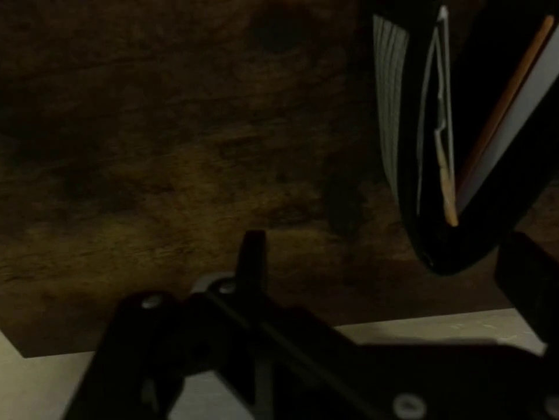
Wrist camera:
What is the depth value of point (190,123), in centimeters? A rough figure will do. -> ~25 centimeters
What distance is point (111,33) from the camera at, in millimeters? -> ~229 millimeters
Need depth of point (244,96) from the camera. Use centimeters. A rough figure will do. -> ~24 centimeters
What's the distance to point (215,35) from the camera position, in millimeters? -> ~225 millimeters
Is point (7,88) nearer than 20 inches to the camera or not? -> yes
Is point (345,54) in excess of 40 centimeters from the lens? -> no
